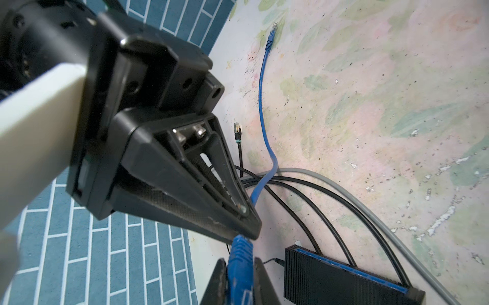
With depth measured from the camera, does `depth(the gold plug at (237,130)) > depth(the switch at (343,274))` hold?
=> yes
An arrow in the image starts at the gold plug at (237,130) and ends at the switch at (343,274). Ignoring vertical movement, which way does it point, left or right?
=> right
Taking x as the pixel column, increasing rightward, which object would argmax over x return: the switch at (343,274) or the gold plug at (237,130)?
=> the switch
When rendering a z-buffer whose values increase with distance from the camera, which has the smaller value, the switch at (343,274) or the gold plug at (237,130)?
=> the switch
